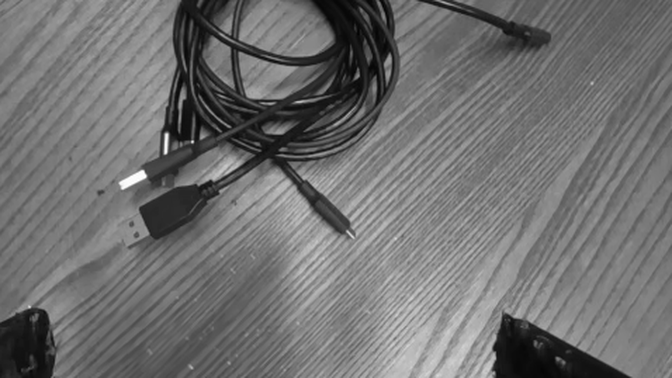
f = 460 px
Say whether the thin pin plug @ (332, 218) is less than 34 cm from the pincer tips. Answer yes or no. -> Yes
